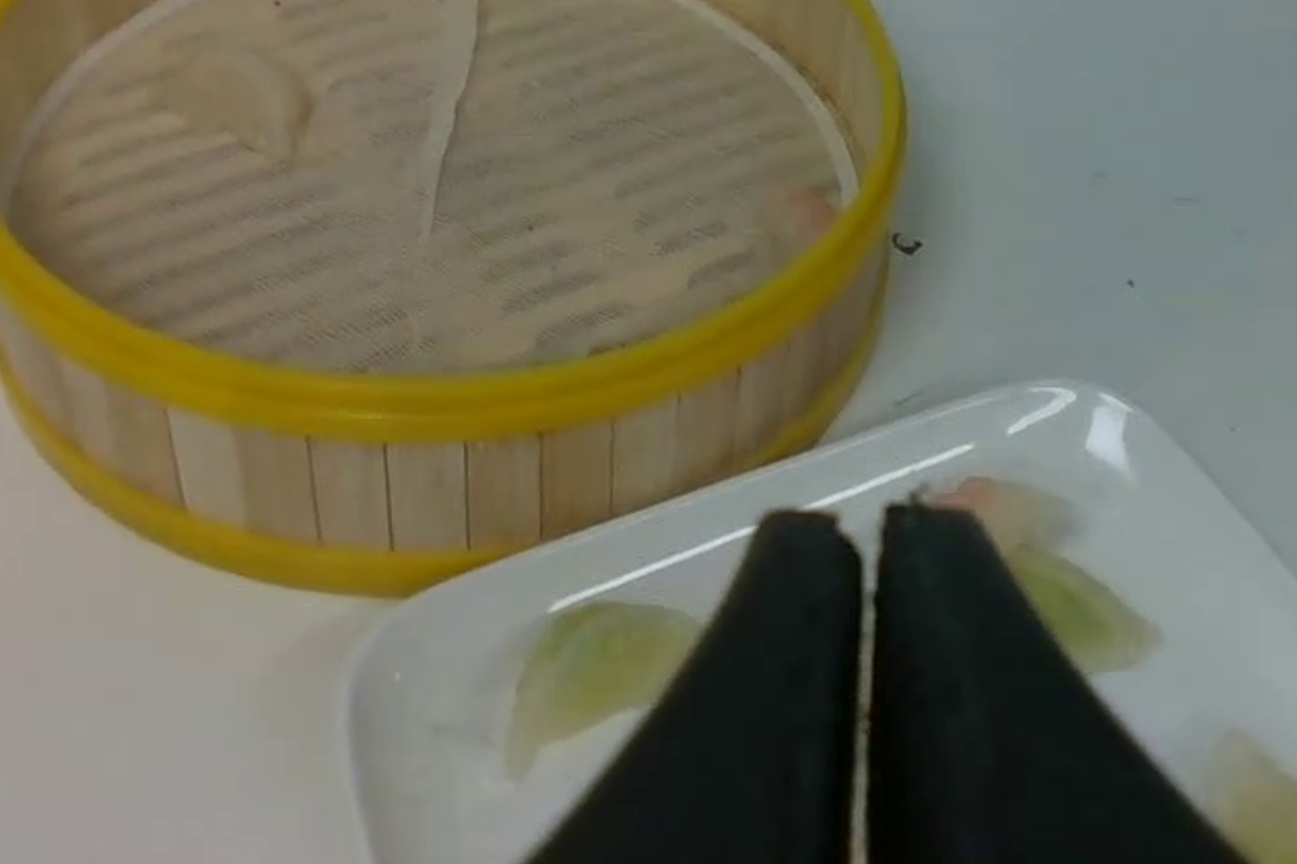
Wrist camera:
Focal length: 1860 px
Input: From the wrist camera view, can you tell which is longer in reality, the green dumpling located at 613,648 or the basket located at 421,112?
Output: The basket.
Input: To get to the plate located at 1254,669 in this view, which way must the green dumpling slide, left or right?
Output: Right.
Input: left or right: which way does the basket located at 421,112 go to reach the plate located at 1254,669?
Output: Right.
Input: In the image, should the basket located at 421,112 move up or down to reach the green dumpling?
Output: Down.
